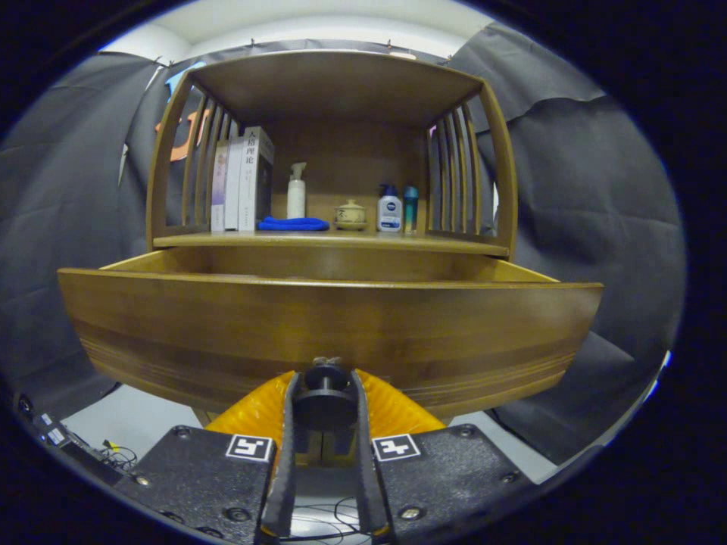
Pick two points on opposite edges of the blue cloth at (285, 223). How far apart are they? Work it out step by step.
Real size ≈ 14.4 cm
Edges: (258, 223), (328, 223)
Apparent size = 328 - 258 = 70 px
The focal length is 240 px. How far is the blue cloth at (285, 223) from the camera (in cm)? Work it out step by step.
Distance = focal length · real size / apparent size = 240 · 14.4 / 70 = 49.4 cm
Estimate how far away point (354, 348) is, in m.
0.148
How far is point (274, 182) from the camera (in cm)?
59.2
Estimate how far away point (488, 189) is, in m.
0.834
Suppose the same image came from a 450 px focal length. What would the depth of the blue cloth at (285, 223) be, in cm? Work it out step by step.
Distance = focal length · real size / apparent size = 450 · 14.4 / 70 = 92.6 cm
